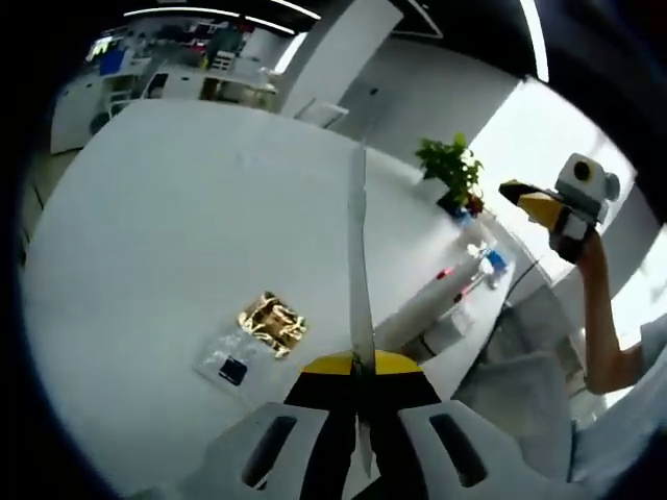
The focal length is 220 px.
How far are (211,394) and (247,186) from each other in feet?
1.100

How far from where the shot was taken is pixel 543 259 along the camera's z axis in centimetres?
160.7

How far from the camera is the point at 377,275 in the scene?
1.229 feet

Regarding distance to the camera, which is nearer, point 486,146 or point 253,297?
point 253,297

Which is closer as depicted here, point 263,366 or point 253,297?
point 263,366

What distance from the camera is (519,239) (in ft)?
5.977

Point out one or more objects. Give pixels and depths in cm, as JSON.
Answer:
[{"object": "white table", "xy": [188, 207], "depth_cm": 24.5}, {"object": "gold sachet", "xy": [273, 321], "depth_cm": 21.8}, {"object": "potted plant", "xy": [452, 173], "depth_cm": 88.0}]

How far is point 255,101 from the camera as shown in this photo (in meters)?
2.806

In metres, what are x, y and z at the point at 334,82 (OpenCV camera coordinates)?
(-0.249, -2.053, 2.025)

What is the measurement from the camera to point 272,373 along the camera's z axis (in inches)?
7.00

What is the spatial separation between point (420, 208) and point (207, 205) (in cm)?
74.7

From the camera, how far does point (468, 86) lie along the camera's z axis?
1.756 metres

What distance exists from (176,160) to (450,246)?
2.663ft

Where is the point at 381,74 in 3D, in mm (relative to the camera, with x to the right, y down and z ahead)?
(371, -2492, 2265)

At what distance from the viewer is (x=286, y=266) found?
0.924ft

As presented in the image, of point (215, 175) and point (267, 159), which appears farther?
point (267, 159)

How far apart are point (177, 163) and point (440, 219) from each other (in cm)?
94.0

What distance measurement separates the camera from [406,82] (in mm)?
2143
